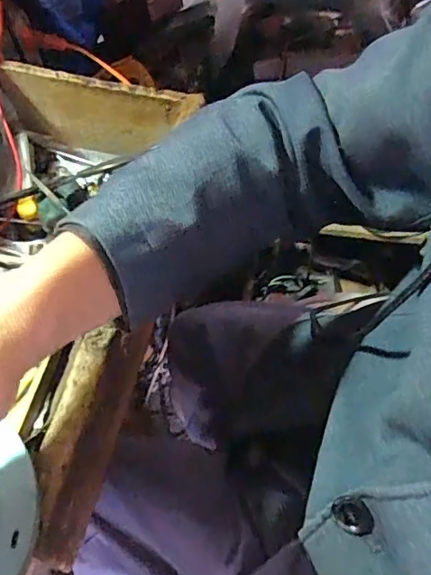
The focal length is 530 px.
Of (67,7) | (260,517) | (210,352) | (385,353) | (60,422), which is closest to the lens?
(60,422)

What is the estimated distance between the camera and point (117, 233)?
0.902ft

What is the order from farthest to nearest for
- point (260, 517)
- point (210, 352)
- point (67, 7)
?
point (67, 7) → point (210, 352) → point (260, 517)

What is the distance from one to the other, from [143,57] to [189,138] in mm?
699

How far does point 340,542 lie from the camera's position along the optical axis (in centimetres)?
30.0

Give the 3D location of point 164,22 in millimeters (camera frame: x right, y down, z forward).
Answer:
(-93, -469, 929)

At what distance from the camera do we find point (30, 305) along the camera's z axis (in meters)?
0.237

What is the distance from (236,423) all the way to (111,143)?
1.032 ft

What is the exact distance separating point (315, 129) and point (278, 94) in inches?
1.56

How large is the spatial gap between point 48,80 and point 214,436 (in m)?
0.378

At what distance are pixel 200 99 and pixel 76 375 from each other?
11.60 inches

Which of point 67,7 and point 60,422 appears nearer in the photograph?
point 60,422

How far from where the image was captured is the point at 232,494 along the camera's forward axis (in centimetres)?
45.8

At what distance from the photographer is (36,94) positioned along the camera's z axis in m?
0.519

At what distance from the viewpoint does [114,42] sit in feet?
3.028

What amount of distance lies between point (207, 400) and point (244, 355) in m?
0.058

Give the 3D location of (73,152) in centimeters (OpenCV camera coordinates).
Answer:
(-15.4, -14.5, 55.8)

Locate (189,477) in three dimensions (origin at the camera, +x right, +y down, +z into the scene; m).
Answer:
(-0.025, 0.172, 0.476)

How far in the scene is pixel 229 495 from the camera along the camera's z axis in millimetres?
458

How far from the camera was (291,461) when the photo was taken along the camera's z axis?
45.7 centimetres

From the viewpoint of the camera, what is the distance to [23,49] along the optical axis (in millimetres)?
629

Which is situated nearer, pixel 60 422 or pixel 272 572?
pixel 60 422
